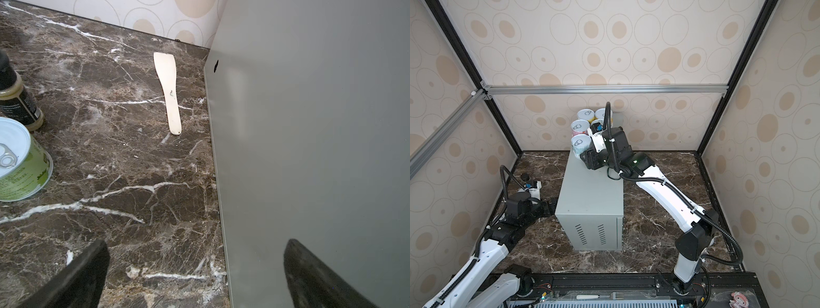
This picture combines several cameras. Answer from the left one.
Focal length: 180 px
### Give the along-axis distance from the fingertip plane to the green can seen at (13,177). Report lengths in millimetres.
99 millimetres

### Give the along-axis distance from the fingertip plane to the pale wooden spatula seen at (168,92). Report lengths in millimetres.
325 millimetres

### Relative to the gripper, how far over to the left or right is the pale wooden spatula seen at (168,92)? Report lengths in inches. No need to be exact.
left 2 inches

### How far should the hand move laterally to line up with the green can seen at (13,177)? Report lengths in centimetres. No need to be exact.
left 19 centimetres

